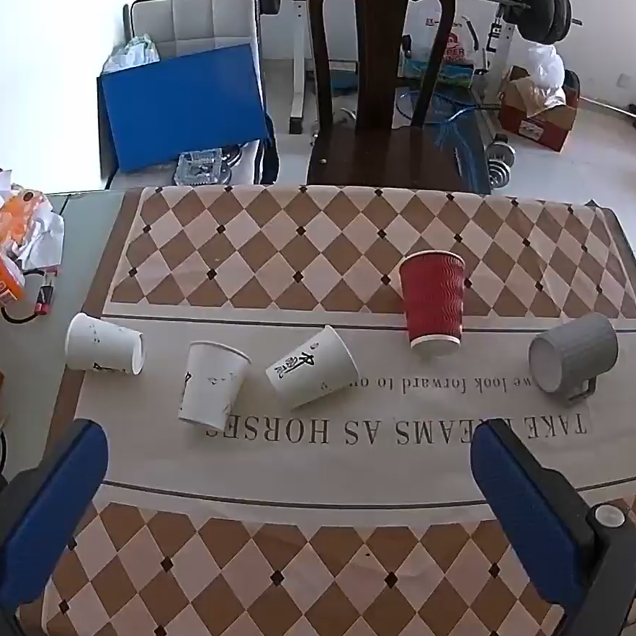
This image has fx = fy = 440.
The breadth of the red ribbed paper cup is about 0.073 m.
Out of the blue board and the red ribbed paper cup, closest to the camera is the red ribbed paper cup.
